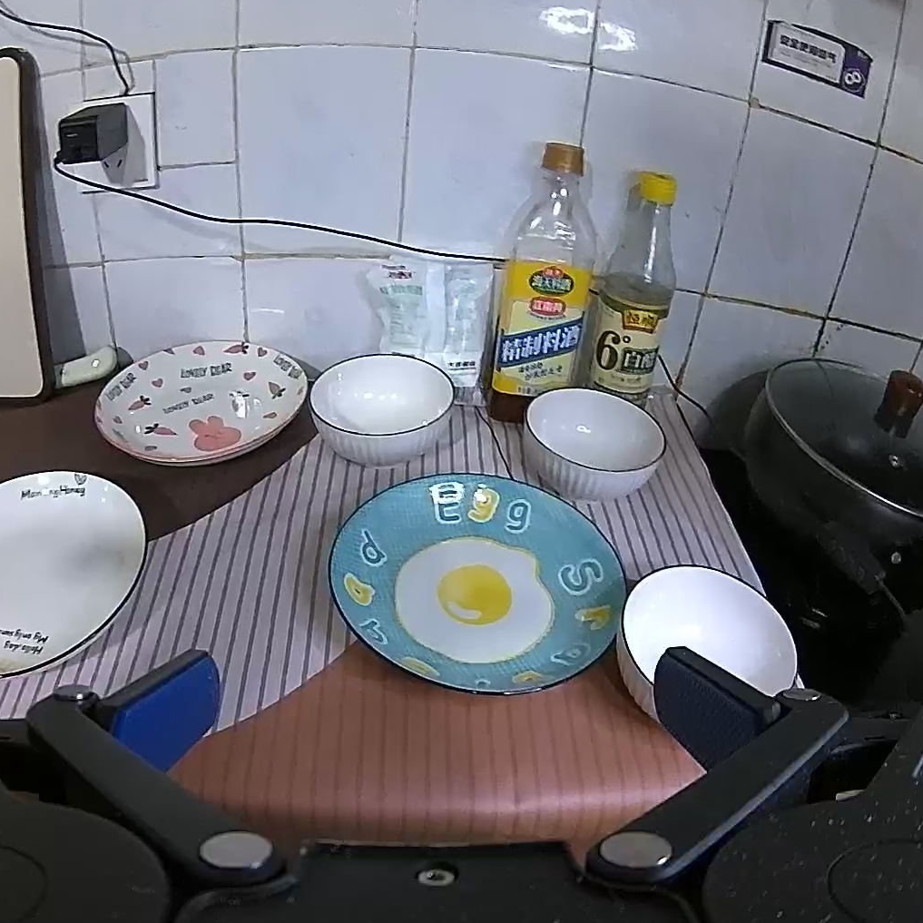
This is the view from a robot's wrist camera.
Which way does the carrot-printed plate at pixel [206, 400] travel if it's shoved outward, away from the photo's middle, right or left?
Answer:
Left.
Where should a highlight box go to cover the carrot-printed plate at pixel [206, 400], left or right?
Answer:
Left.
